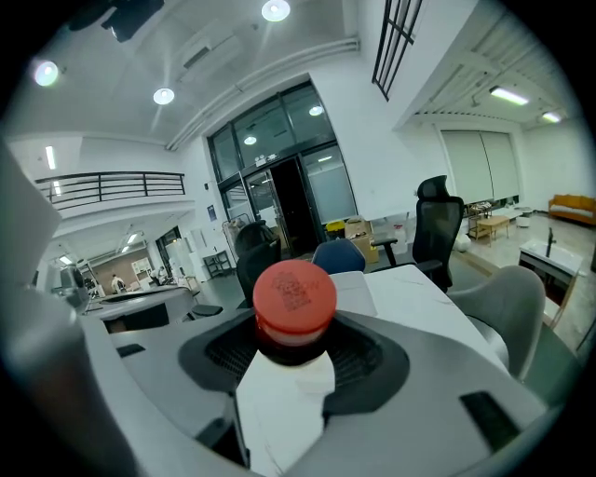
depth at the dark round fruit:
Not in the image.
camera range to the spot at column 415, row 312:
0.31 m.
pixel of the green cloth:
Not in frame.
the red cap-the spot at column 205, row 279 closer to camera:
The red cap.
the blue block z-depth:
No blue block visible.
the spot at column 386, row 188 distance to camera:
2.49 m.
